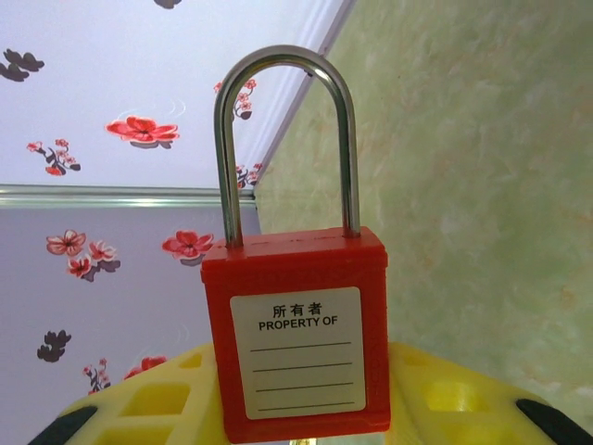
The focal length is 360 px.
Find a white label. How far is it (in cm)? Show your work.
Position in the image: (299, 338)
Edge pixels: (239, 358), (362, 349)
Span in the image = sqrt((362 - 239)^2 + (358 - 349)^2) = 123 px
True span ≈ 2.6 cm
Distance = focal length * true span / span in the image = 360 * 2.6 / 123 = 7.6 cm
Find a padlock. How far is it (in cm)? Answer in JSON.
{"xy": [297, 300], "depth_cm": 7.5}
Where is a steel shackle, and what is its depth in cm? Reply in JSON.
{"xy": [281, 55], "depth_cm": 7.1}
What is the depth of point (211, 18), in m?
0.471
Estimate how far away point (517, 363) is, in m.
0.262
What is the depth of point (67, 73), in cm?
50.7
